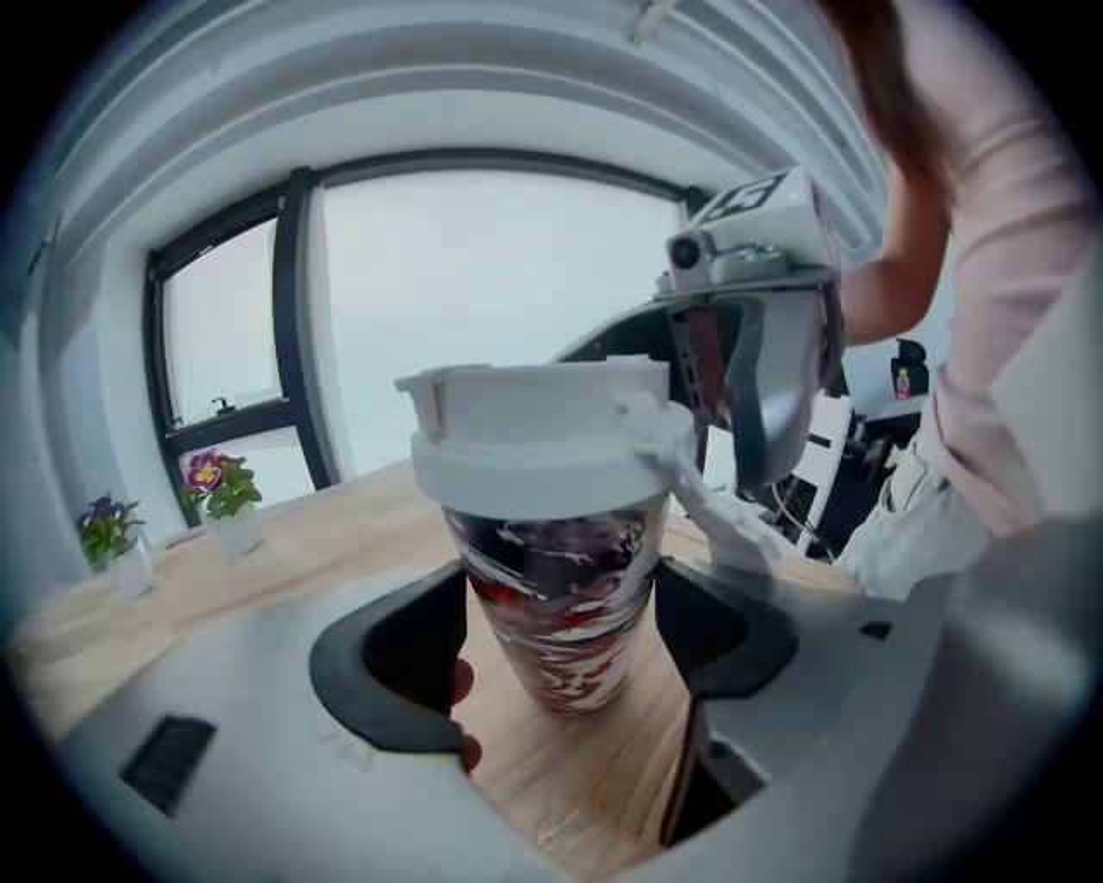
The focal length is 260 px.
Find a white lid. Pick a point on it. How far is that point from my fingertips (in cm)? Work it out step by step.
Where the fingertips would meet: pixel (574, 556), depth ≈ 11.0 cm
White lid: pixel (529, 442), depth ≈ 6.1 cm
Forward = object depth - fingertip depth = 6.1 - 11.0 = -4.9 cm
Right of the fingertips ≈ -1.4 cm
Down from the fingertips ≈ -5.2 cm
Distance = √(forward² + right² + down²) = √((-4.9)² + (-1.4)² + (-5.2)²) = 7.3 cm
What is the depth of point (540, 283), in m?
0.909
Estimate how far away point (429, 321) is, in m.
0.830
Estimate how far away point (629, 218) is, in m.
0.929
